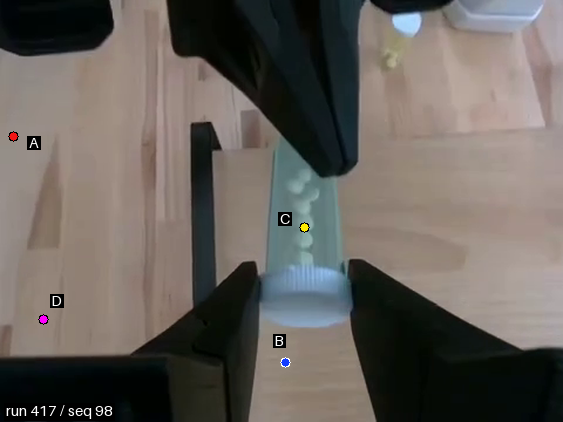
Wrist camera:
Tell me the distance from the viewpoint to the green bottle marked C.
4.1 in
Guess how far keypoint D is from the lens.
13.4 in
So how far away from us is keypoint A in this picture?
15.3 in
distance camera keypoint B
7.7 in
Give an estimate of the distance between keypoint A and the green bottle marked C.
16.4 in
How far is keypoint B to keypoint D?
10.5 in
